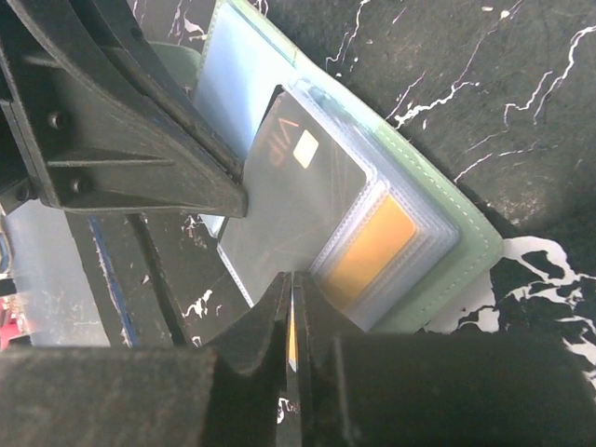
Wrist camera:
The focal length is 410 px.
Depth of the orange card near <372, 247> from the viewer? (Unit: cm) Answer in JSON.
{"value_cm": 12.8}
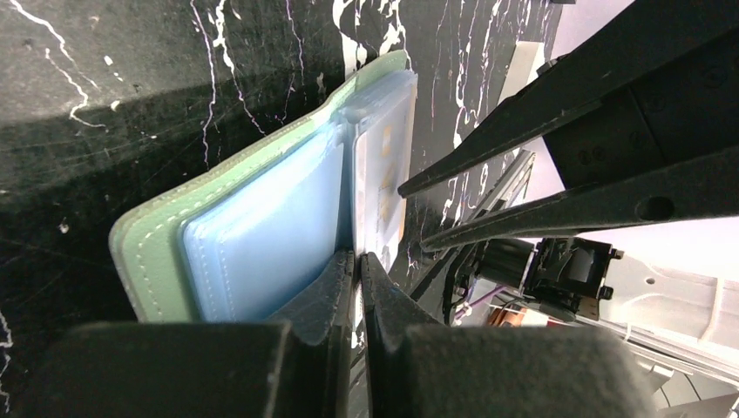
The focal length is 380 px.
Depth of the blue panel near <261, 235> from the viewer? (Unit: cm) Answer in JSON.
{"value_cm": 9.5}
